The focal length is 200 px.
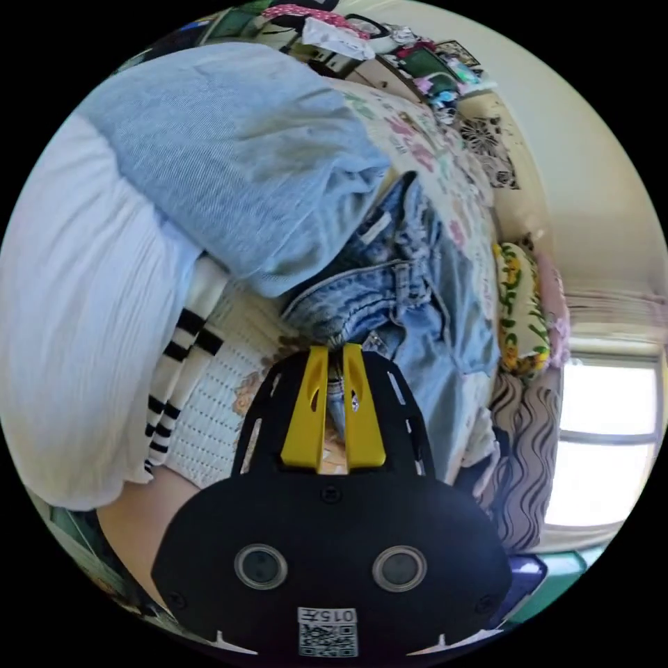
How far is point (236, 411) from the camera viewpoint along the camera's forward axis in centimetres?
14.2

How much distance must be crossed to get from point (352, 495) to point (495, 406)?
1.37 meters

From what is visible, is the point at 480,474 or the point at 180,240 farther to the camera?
the point at 480,474

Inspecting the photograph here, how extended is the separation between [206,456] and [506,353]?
1464mm

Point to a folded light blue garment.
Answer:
[229, 159]

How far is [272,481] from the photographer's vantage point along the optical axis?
0.158 feet

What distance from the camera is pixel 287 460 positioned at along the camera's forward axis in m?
0.06

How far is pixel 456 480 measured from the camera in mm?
604

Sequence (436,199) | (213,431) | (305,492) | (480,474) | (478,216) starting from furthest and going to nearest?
(478,216) → (480,474) → (436,199) → (213,431) → (305,492)

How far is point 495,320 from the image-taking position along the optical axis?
88.3 centimetres

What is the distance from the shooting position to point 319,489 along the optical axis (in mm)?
47

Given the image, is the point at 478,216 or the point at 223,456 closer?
the point at 223,456

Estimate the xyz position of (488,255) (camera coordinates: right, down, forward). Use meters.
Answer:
(0.814, -0.460, 0.805)

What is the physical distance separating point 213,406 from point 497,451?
100.5 cm

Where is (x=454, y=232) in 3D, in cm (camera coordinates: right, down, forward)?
(34.9, -31.9, 46.6)

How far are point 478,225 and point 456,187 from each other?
0.27 metres

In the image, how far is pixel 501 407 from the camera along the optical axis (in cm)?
90.8

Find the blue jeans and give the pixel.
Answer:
(389, 299)

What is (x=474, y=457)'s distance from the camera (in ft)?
1.97
